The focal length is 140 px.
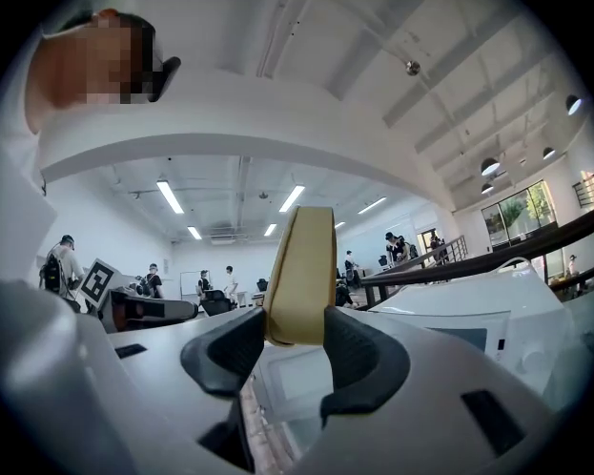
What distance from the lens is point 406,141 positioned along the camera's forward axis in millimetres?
2701

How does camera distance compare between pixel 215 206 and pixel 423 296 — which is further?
pixel 215 206

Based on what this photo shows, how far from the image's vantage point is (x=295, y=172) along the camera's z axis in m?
3.531

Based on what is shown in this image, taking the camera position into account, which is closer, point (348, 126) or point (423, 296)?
point (423, 296)

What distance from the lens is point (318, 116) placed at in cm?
132.6

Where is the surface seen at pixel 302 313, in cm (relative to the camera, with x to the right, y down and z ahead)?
(0.4, 5.3, 9.4)

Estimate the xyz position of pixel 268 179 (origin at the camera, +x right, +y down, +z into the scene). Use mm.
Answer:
(-759, -1535, 3623)

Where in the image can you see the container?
[303,270]

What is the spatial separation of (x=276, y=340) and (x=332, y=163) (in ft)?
5.123

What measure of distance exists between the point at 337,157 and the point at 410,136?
127.64 inches

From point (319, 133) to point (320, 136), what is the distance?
59 mm

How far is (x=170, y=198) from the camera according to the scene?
7.062 feet

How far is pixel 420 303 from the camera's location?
0.981ft

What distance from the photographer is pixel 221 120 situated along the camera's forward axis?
0.835 metres

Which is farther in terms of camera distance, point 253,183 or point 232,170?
point 253,183

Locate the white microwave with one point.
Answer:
[470, 319]

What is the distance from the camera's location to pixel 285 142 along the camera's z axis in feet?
3.371

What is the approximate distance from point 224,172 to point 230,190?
0.523 m

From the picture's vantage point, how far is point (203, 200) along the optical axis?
3.575m
